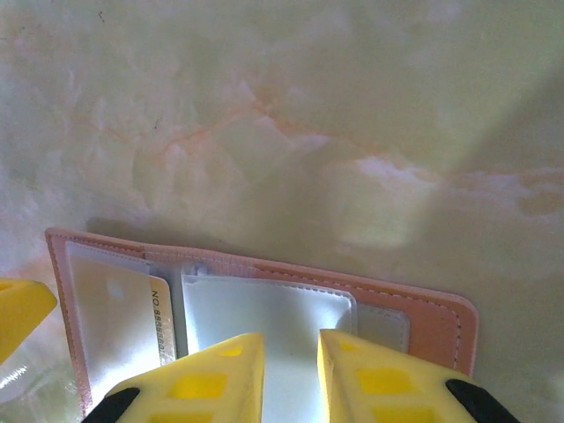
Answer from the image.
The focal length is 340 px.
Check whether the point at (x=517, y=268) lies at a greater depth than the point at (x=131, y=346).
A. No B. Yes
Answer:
A
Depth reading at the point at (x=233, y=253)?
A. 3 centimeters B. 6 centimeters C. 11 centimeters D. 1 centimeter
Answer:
C
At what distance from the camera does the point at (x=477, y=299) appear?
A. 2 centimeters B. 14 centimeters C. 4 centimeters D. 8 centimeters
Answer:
D
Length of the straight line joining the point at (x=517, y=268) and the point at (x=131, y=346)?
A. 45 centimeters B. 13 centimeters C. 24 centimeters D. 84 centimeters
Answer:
B
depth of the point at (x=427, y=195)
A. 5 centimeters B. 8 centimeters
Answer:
B
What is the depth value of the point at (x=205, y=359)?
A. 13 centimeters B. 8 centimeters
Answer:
B
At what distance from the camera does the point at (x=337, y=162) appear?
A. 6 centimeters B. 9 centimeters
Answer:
B
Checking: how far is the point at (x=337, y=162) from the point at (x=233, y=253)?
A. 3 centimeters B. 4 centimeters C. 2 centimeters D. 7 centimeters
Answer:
B
